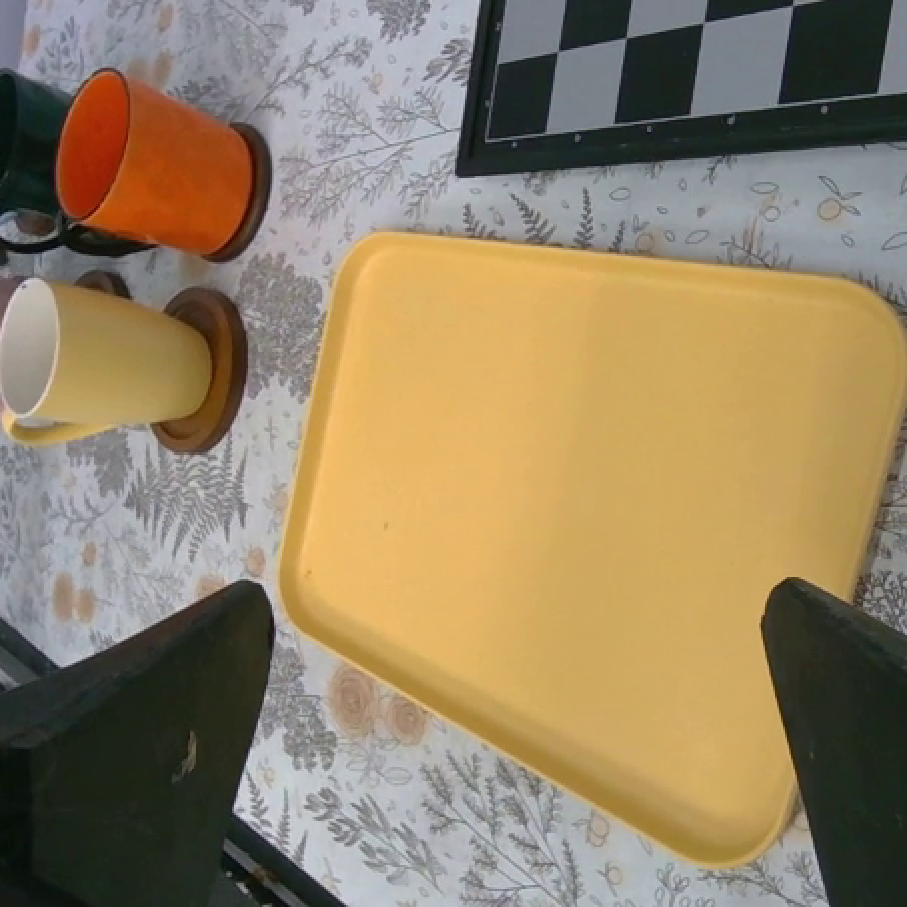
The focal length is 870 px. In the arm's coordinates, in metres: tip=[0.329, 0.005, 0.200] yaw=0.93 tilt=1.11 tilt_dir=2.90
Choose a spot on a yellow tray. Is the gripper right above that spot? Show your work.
Yellow tray: pixel (605, 421)
Where the gripper would land: (873, 580)
Error right in the picture ≈ -0.107 m
Error up in the picture ≈ 0.068 m
Picture right, in the arm's axes = (cos(yaw), sin(yaw)) = (cos(0.93), sin(0.93)) = (0.598, 0.802)
Picture up, in the arm's axes = (-sin(yaw), cos(yaw)) = (-0.802, 0.598)
Move = error right × picture right + error up × picture up = -0.107 × (0.598, 0.802) + 0.068 × (-0.802, 0.598) = (-0.119, -0.045) m
Target = tip + move = (0.329, 0.005) + (-0.119, -0.045) = (0.210, -0.040) m
Distance to move = √((-0.119)² + (-0.045)²) = 0.127 m
Lined up (within 0.02 m)? 0.127 ≥ 0.02, so no
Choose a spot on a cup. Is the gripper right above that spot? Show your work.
Cup: pixel (105, 365)
Where the gripper would land: (873, 580)
Error right in the picture ≈ -0.392 m
Error up in the picture ≈ 0.123 m
Picture right, in the arm's axes = (cos(yaw), sin(yaw)) = (cos(0.93), sin(0.93)) = (0.598, 0.802)
Picture up, in the arm's axes = (-sin(yaw), cos(yaw)) = (-0.802, 0.598)
Move = error right × picture right + error up × picture up = -0.392 × (0.598, 0.802) + 0.123 × (-0.802, 0.598) = (-0.333, -0.241) m
Target = tip + move = (0.329, 0.005) + (-0.333, -0.241) = (-0.004, -0.236) m
Distance to move = √((-0.333)² + (-0.241)²) = 0.411 m
Lined up (within 0.02 m)? 0.411 ≥ 0.02, so no
